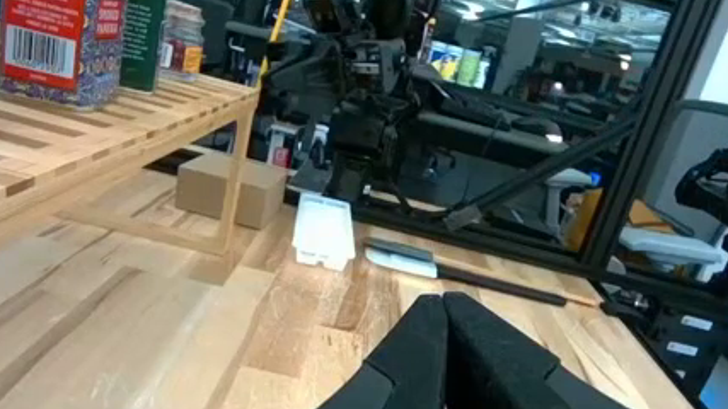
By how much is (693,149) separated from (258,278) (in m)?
1.521

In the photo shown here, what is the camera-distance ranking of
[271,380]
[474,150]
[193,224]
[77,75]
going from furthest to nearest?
[474,150] > [193,224] > [271,380] > [77,75]

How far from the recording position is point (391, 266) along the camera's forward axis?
640mm

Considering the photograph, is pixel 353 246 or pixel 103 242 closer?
pixel 103 242

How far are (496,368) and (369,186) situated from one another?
0.723m

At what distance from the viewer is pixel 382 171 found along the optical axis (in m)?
0.764

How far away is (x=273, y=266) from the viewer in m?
0.567

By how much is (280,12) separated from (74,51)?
3.058 feet

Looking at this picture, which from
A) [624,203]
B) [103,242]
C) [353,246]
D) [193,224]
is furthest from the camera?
[624,203]

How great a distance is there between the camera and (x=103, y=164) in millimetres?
238

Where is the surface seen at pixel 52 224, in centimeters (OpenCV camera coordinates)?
(-29.7, 1.9, 53.1)

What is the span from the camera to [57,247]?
0.491 metres

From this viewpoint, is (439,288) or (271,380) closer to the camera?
(271,380)

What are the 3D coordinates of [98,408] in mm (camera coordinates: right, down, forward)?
(-157, 120, 324)

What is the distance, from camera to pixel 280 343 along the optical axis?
0.436 m

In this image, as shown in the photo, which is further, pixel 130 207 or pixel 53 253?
pixel 130 207

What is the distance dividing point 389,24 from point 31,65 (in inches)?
17.67

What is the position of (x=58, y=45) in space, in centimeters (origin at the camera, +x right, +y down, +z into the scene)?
(-14.4, -7.5, 26.5)

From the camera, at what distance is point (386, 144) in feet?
2.405

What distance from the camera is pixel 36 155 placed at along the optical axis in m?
0.209

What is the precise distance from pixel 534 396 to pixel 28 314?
1.381 feet

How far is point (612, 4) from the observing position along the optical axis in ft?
12.628

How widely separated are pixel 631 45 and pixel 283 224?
396.4 centimetres
